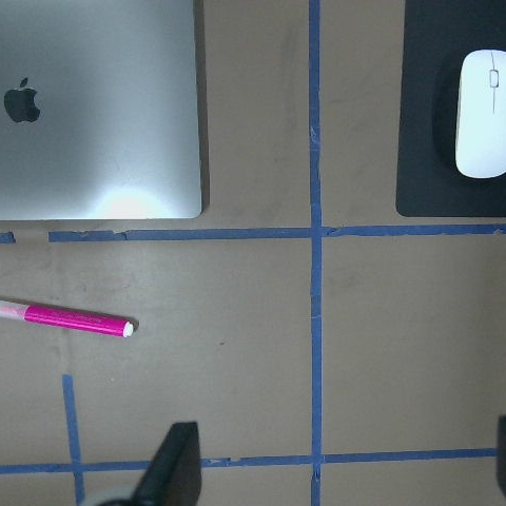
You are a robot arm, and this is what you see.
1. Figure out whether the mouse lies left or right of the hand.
right
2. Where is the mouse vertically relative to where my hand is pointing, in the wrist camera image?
up: 15.9 cm
